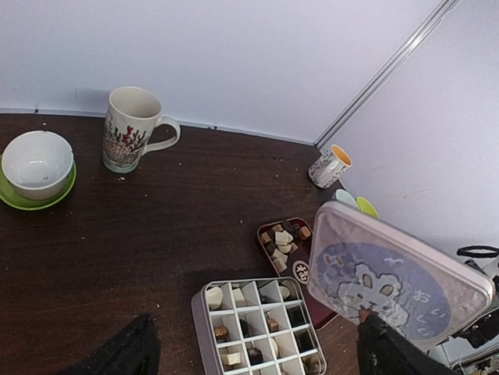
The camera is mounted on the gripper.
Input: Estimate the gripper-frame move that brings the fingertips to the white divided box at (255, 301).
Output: 0.005 meters left; 0.221 meters down; 0.221 meters forward
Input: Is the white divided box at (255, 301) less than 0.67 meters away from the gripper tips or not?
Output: yes
